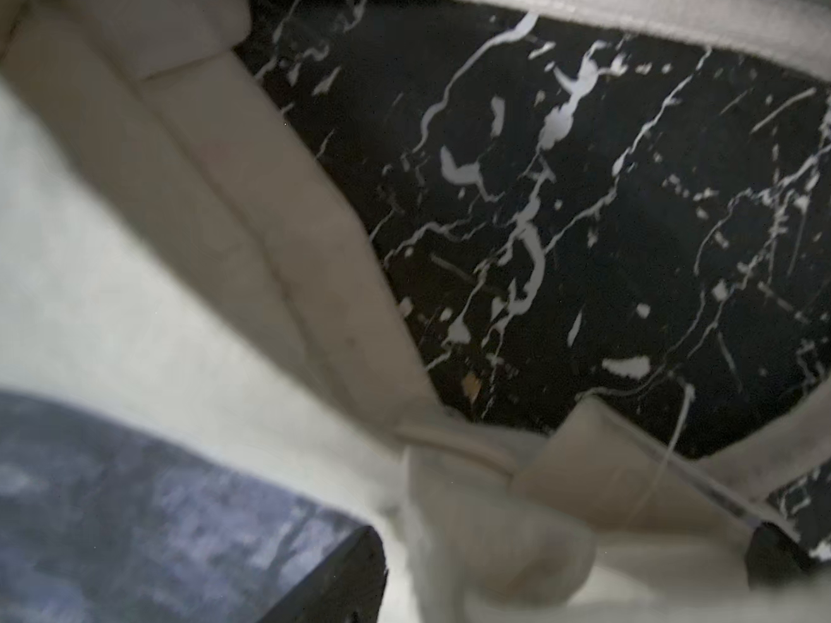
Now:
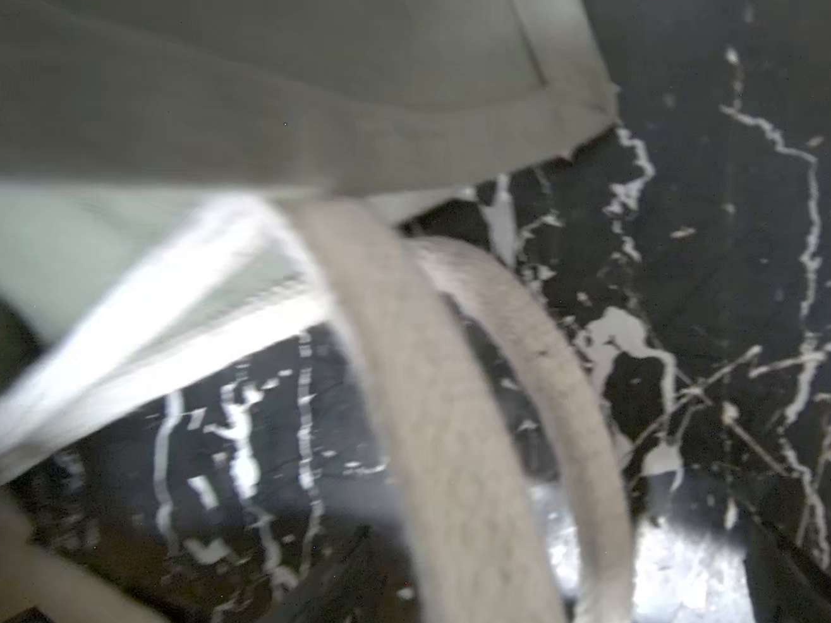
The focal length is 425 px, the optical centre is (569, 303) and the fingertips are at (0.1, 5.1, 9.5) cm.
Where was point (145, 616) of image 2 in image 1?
[334, 196]
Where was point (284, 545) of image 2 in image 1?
[549, 208]
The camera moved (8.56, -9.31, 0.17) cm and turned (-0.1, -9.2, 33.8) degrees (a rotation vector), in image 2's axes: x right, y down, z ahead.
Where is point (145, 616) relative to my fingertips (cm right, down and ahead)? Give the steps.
Match in image 1: (334, 196)
Lens distortion: small, but non-square pixels can throw off triangulation
Estimated depth ≈ 14.4 cm
Right of the camera ≈ -14.4 cm
Down from the camera ≈ 10.0 cm
Offset = (right, down, depth) − fingertips = (-14.4, 10.0, 14.4) − (0.1, 5.1, 9.5) = (-14.5, 4.9, 4.9) cm
Is that point where the fingertips would close? no
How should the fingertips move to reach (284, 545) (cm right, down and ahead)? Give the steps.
Match in image 1: (549, 208)
Lens distortion: small
Without the rotation = (549, 208) rotated by (0.1, 9.2, -33.8) degrees = (564, 215)
Shift in y = 215 − 545 = -330 px
Pixels from centre = 215 − 303 = -88 px
Depth = (focal length × move down − pixels from centre × move ahead) / shift = (425 × (-9.31) − (-88) × 0.17) / (-330) = (-3956.75 − (-14.96)) / (-330) = -3941.79 / (-330) = 11.9 cm
Right of the camera ≈ -8.0 cm
Down from the camera ≈ 6.3 cm
Offset = (right, down, depth) − fingertips = (-8.0, 6.3, 11.9) − (0.1, 5.1, 9.5) = (-8.1, 1.2, 2.4) cm
Is that point where the fingertips would close? no
